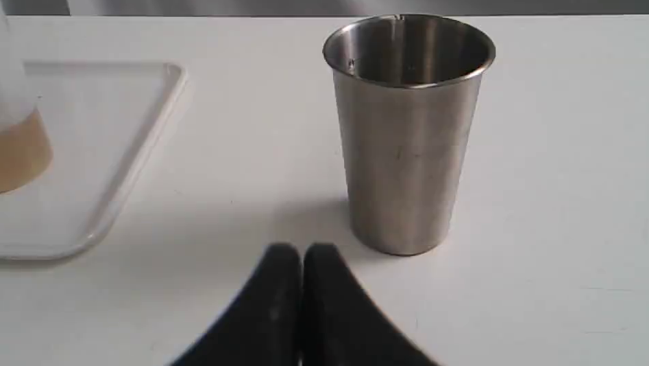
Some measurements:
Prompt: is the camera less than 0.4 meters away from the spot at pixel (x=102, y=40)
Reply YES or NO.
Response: NO

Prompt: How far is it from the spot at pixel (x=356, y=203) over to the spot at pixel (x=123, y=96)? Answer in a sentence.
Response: As the crow flies, the spot at pixel (x=356, y=203) to the spot at pixel (x=123, y=96) is 0.279 meters.

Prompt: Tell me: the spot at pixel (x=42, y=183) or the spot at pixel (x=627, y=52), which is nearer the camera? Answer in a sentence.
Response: Out of the spot at pixel (x=42, y=183) and the spot at pixel (x=627, y=52), closest to the camera is the spot at pixel (x=42, y=183).

